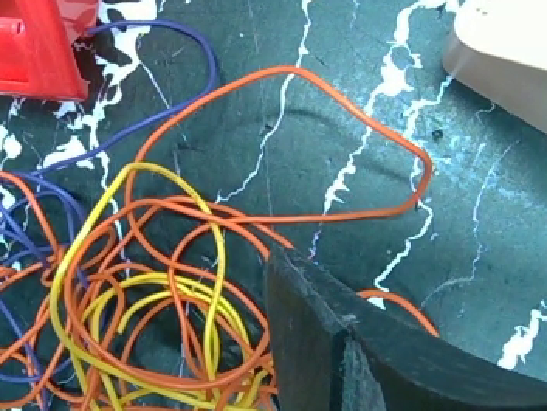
[INFO] nearest pick (pixel (68, 75), pixel (130, 317)): pixel (68, 75)
[INFO] lens-to-pixel (273, 76) distance: 0.217 m
[INFO] range to pixel (403, 301): 0.209 m
[INFO] pixel (130, 317) ↔ pixel (403, 301) distance: 0.087 m
[INFO] depth to pixel (163, 278): 0.216 m
